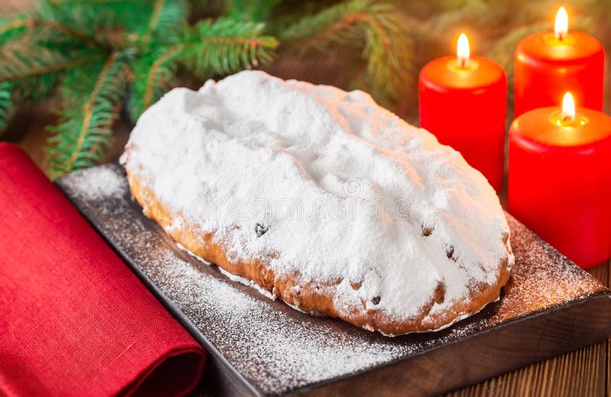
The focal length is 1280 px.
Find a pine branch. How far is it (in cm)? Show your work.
Pixel: (200, 56)
Opposite edges: (133, 85), (263, 29)
Span in the image = sqrt((263 - 133)^2 + (85 - 29)^2) = 142 px
Actual span ≈ 10.5 cm
Distance from the camera = focal length * actual span / span in the image = 1280 * 10.5 / 142 = 94.6 cm
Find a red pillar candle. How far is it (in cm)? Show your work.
Pixel: (467, 108)
Opposite edges: (448, 57), (497, 190)
Span in the image = sqrt((497 - 448)^2 + (190 - 57)^2) = 142 px
Actual span ≈ 9.5 cm
Distance from the camera = focal length * actual span / span in the image = 1280 * 9.5 / 142 = 85.6 cm
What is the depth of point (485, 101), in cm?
84.5
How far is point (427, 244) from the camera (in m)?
0.71
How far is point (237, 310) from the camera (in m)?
0.73
